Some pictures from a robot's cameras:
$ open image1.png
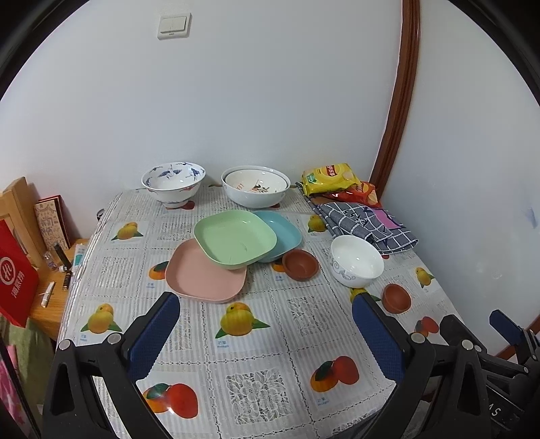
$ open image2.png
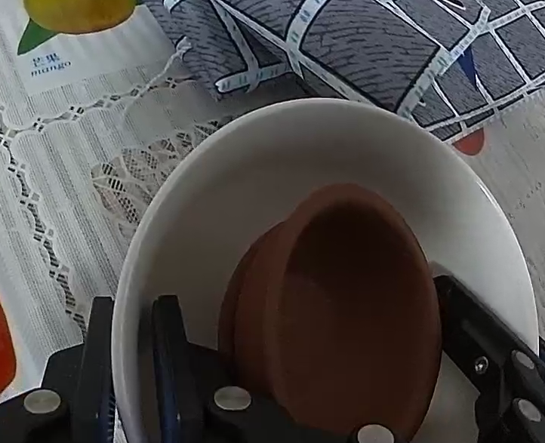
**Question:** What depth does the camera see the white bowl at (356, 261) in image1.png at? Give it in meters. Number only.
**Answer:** 0.430

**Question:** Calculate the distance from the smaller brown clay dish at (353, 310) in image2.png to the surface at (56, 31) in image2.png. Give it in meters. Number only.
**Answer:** 0.158

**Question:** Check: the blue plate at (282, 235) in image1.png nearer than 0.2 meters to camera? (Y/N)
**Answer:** N.

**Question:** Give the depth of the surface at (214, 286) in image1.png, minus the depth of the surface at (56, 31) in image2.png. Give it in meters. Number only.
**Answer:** 0.184

